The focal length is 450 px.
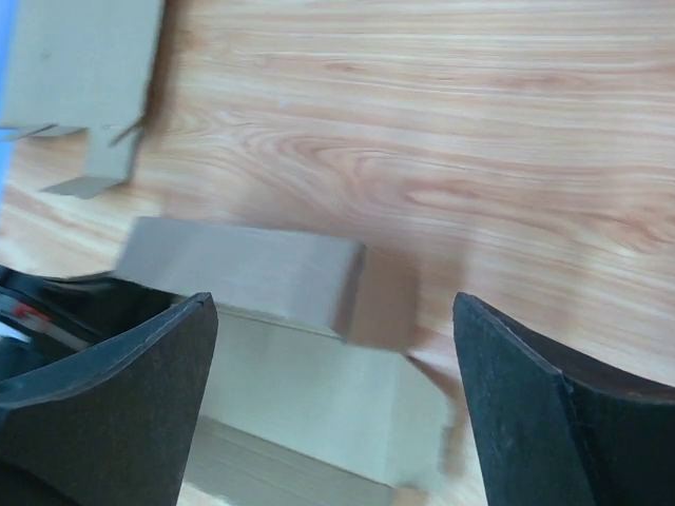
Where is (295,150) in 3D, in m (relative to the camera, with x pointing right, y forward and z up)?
(-0.033, 0.362, 0.082)

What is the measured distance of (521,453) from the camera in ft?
0.310

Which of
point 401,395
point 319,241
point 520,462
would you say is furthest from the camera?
point 401,395

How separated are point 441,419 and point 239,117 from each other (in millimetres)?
290

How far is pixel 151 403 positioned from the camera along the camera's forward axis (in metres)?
0.099

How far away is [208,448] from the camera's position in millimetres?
378

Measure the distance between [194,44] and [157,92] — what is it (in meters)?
0.061

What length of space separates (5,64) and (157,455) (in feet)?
2.318

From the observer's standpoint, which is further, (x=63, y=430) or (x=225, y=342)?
(x=225, y=342)

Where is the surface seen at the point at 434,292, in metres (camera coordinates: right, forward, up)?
(0.064, 0.299, -0.026)

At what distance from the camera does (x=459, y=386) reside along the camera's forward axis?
286 millimetres

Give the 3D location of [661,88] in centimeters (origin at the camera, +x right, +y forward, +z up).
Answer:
(17.9, 24.7, 9.1)

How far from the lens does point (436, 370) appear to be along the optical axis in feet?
0.963

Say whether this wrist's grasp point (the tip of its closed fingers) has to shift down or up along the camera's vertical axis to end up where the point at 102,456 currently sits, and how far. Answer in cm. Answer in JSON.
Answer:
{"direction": "down", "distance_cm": 1.9}

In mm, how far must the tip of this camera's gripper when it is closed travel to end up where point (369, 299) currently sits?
94

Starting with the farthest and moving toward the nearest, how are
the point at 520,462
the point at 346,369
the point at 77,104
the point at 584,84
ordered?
the point at 77,104
the point at 346,369
the point at 584,84
the point at 520,462

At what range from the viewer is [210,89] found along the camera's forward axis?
0.415 metres

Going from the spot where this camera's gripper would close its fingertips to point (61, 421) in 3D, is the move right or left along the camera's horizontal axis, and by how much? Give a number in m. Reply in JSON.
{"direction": "left", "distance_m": 0.034}

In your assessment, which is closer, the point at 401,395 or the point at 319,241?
the point at 319,241

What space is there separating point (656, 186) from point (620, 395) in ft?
0.755

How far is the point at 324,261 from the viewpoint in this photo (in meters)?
0.226

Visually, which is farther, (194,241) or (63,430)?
(194,241)

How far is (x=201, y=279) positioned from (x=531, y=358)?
0.203 m

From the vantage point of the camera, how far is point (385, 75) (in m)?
0.329

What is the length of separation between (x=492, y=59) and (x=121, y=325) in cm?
29.3

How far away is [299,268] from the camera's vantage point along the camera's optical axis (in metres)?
0.230

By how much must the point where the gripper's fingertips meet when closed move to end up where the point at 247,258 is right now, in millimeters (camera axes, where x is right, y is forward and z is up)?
(-42, 97, 14)
